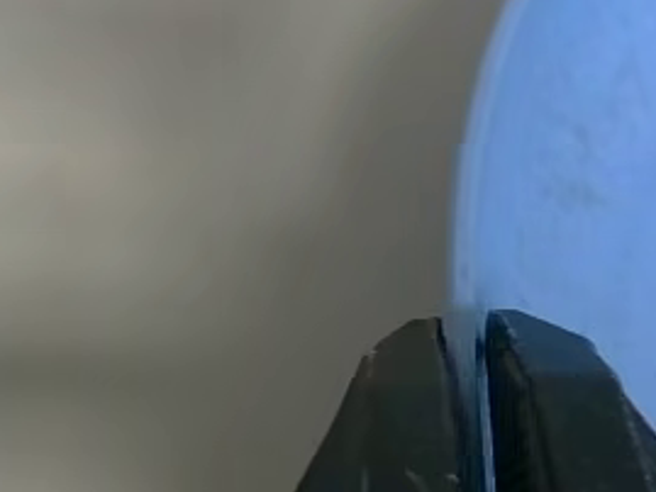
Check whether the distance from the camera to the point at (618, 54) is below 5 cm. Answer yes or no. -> No
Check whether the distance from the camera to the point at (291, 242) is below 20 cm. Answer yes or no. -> Yes
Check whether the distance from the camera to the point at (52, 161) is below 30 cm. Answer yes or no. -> Yes
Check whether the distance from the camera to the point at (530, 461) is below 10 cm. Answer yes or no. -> Yes
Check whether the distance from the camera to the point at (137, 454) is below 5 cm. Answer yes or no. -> No
